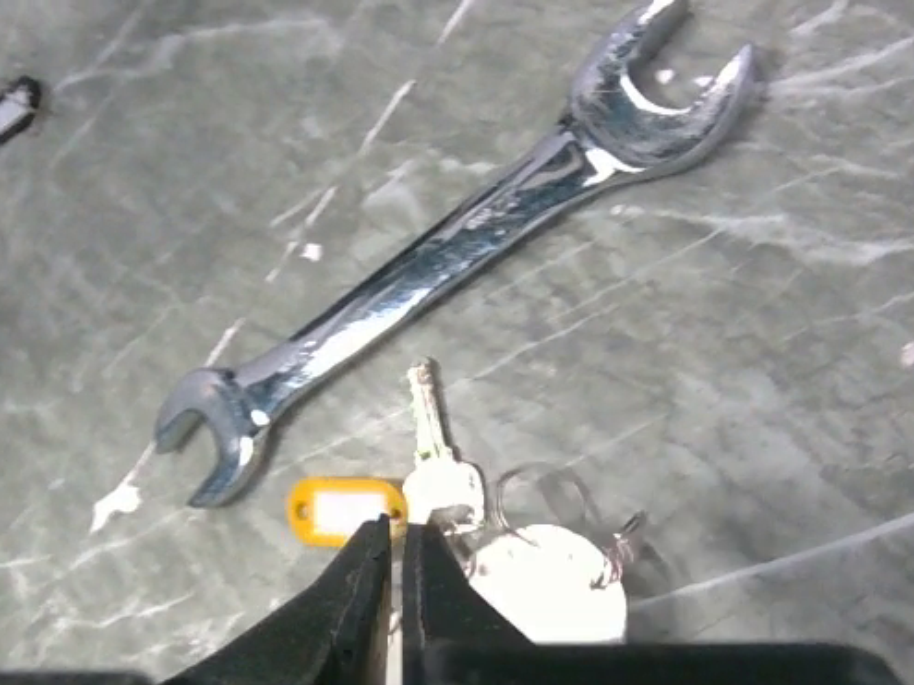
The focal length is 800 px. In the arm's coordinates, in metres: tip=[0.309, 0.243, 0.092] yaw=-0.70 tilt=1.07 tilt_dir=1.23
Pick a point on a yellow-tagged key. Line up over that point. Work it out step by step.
Yellow-tagged key: at (333, 503)
Where the gripper would land: (555, 533)
Error right in the image ≈ -0.079 m
Error up in the image ≈ 0.009 m
Image right, in the arm's axes = (cos(yaw), sin(yaw)) = (cos(-0.70), sin(-0.70)) = (0.765, -0.644)
Image up, in the arm's axes = (-sin(yaw), cos(yaw)) = (0.644, 0.765)
Move = error right · image right + error up · image up = -0.079 · (0.765, -0.644) + 0.009 · (0.644, 0.765) = (-0.055, 0.058) m
New position = tip + move = (0.309, 0.243) + (-0.055, 0.058) = (0.254, 0.301) m
Distance to move = √((-0.055)² + 0.058²) = 0.080 m
Lined up to begin with (within 0.02 m)? 0.080 ≥ 0.02, so no
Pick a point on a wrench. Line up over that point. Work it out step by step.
Wrench: at (626, 139)
Where the gripper would land: (555, 533)
Error right in the image ≈ 0.022 m
Error up in the image ≈ 0.100 m
Image right, in the arm's axes = (cos(yaw), sin(yaw)) = (cos(-0.70), sin(-0.70)) = (0.765, -0.644)
Image up, in the arm's axes = (-sin(yaw), cos(yaw)) = (0.644, 0.765)
Move = error right · image right + error up · image up = 0.022 · (0.765, -0.644) + 0.100 · (0.644, 0.765) = (0.081, 0.062) m
New position = tip + move = (0.309, 0.243) + (0.081, 0.062) = (0.390, 0.305) m
Distance to move = √(0.081² + 0.062²) = 0.102 m
Lined up to begin with (within 0.02 m)? 0.102 ≥ 0.02, so no
